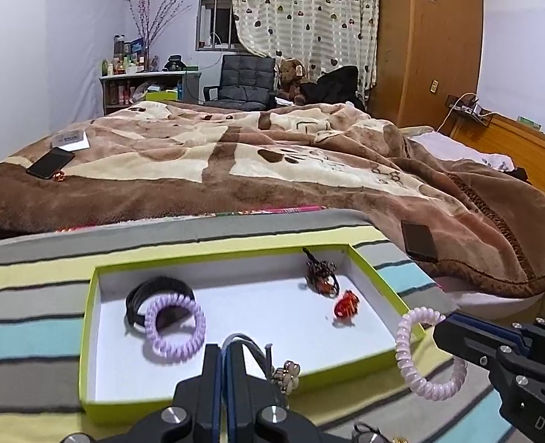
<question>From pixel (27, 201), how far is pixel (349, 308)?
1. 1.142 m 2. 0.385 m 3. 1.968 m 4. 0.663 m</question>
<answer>4</answer>
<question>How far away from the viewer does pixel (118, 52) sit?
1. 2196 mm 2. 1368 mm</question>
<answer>1</answer>
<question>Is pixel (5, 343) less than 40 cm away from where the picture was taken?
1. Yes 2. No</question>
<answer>1</answer>
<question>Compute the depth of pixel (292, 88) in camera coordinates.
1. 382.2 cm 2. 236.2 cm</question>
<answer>2</answer>
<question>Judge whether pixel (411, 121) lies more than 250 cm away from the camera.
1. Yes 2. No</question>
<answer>2</answer>
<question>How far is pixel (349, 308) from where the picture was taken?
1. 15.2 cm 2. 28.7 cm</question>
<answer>2</answer>
